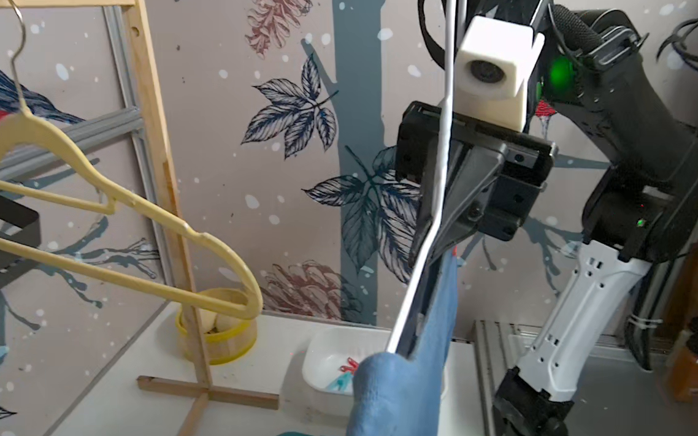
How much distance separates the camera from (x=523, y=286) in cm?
87.9

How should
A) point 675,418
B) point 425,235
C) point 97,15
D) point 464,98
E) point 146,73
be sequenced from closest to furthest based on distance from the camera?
point 425,235 → point 464,98 → point 146,73 → point 675,418 → point 97,15

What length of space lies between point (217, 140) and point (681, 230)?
0.763 m

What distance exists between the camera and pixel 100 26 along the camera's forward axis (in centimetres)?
77.3

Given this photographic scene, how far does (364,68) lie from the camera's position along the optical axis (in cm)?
76.6

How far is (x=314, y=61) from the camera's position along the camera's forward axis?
0.775m

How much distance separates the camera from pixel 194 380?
2.447 ft

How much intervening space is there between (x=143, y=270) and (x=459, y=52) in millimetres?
927

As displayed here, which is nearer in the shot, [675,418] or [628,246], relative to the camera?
[628,246]

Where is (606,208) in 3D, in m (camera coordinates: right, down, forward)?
(0.293, -0.008, 0.503)

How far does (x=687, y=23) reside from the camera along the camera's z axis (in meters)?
0.597

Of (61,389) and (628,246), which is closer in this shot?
(628,246)

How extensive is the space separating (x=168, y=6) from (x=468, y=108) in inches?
28.17

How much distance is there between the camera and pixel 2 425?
59.8 cm

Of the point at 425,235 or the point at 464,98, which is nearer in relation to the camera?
the point at 425,235

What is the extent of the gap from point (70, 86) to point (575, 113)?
30.66 inches

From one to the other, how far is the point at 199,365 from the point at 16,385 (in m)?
0.302

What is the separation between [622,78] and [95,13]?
83.1 centimetres

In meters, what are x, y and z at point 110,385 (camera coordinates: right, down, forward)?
(-0.454, 0.298, 0.729)

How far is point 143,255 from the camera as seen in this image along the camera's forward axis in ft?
3.093

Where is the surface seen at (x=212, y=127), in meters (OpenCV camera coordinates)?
(-0.286, -0.174, 0.857)

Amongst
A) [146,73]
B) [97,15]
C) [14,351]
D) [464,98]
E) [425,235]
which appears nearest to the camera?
[425,235]

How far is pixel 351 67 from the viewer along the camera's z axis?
2.521 ft
